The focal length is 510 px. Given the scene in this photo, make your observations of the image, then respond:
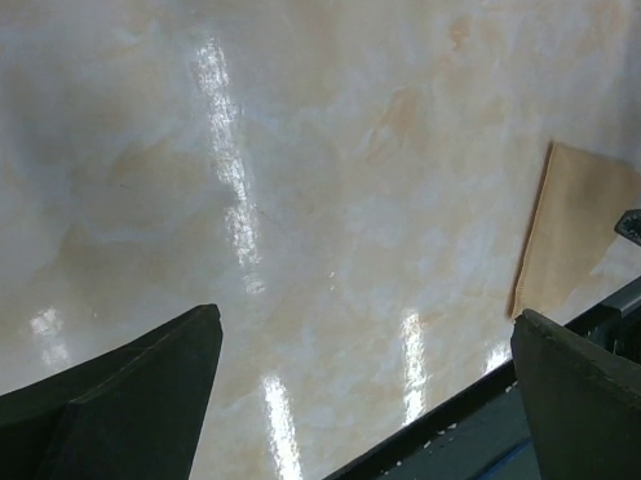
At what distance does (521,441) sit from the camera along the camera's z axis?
0.362 metres

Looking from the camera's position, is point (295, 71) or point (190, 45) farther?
point (295, 71)

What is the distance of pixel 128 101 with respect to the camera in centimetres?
16.3

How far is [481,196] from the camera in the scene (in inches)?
10.61

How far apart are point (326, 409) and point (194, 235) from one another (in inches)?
4.52

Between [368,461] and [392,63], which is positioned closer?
[392,63]

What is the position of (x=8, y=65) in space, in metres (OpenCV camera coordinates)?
(-0.085, -0.048, 0.145)

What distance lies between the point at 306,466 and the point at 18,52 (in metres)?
0.209

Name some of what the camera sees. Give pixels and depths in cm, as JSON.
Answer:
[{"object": "filter", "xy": [573, 225], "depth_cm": 32.6}]

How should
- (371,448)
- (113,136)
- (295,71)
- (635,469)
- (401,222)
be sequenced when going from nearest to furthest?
(635,469)
(113,136)
(295,71)
(401,222)
(371,448)

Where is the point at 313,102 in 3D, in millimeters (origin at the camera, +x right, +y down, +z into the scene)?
(-2, -53, 199)

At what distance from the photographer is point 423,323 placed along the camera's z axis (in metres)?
0.270

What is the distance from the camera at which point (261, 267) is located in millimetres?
205

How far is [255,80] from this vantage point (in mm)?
184

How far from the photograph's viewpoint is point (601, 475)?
8.6 cm

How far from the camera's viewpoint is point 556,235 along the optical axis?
12.56 inches

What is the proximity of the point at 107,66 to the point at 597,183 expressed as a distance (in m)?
0.307

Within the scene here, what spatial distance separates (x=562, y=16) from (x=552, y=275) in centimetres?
16.1
